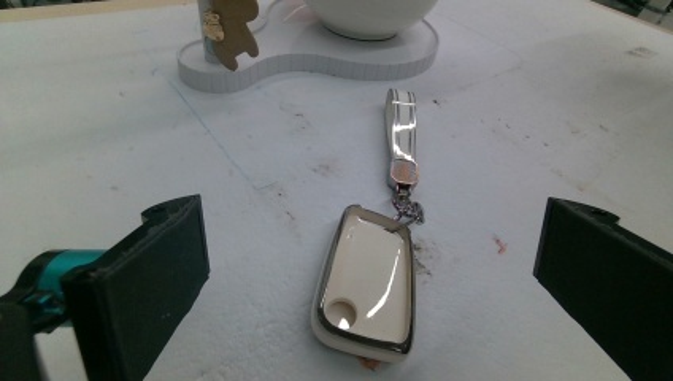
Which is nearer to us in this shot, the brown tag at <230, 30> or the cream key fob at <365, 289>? The cream key fob
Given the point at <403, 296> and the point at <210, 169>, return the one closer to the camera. The point at <403, 296>
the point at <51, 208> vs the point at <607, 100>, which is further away The point at <607, 100>
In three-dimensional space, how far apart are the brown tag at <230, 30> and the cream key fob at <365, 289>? 184 millimetres
